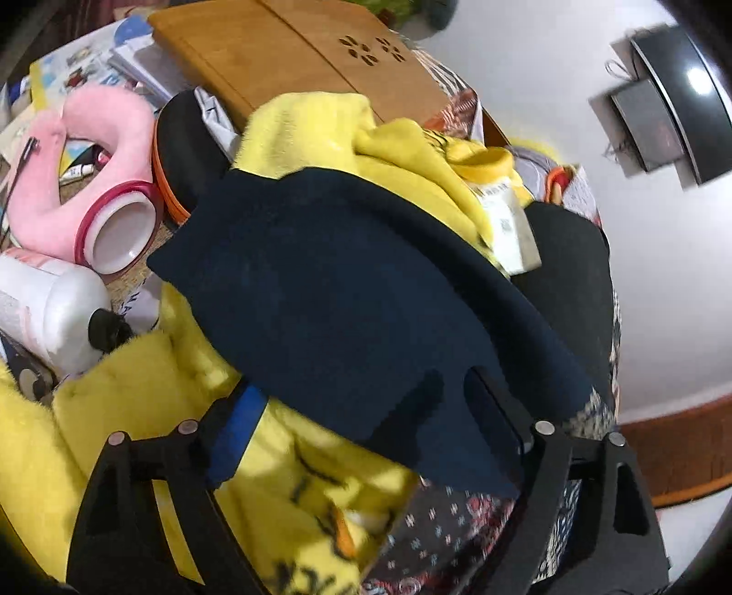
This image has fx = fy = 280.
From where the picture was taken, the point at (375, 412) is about 9.8 centimeters away.
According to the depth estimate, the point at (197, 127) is 19.1 centimeters from the camera.
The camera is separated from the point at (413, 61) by 36.8 centimeters.
